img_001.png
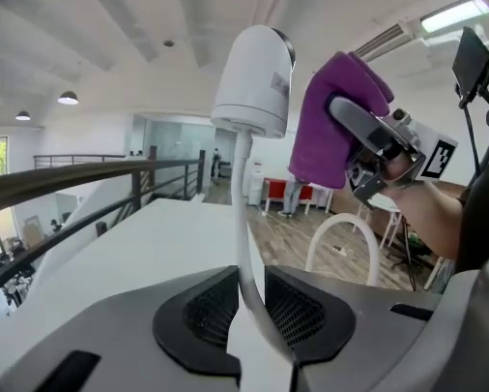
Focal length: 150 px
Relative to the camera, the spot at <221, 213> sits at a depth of 90 centimetres.
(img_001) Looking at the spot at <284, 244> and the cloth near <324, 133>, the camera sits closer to the cloth near <324, 133>.
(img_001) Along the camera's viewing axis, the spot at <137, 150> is 471 centimetres out.
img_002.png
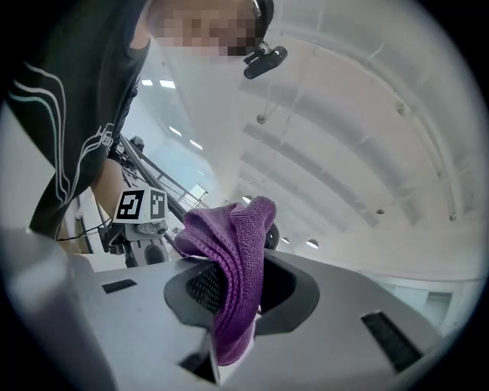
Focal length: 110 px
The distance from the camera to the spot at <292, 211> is 543 centimetres.
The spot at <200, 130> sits 261 centimetres from the camera.
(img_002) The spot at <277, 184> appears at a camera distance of 473 centimetres.
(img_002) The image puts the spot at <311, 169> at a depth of 319 centimetres.
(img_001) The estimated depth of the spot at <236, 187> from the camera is 14 centimetres.
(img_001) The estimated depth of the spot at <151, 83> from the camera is 312 centimetres.
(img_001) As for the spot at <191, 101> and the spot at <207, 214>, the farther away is the spot at <191, 101>.
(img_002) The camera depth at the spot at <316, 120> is 193 centimetres.
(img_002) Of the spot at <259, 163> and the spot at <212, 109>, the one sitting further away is the spot at <259, 163>.
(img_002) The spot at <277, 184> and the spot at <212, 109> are 360 centimetres apart.
